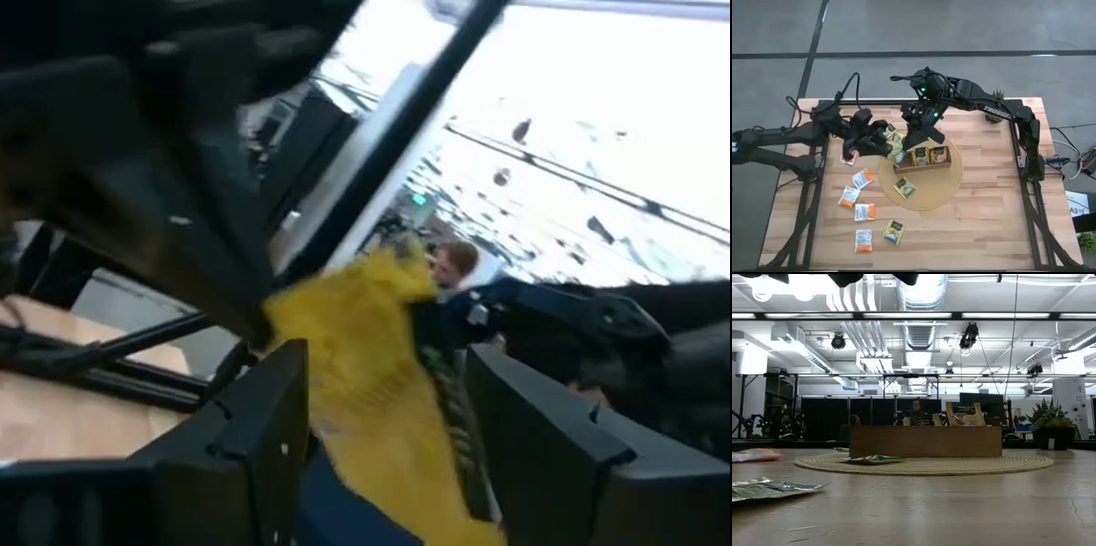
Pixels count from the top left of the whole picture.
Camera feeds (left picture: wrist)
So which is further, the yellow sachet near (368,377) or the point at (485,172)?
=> point at (485,172)
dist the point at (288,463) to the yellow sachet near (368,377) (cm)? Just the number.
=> 4.4
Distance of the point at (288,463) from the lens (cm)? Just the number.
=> 8.2
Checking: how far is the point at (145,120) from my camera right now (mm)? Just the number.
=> 119
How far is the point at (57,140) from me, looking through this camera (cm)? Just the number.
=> 10.0
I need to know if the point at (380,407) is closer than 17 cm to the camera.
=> Yes.
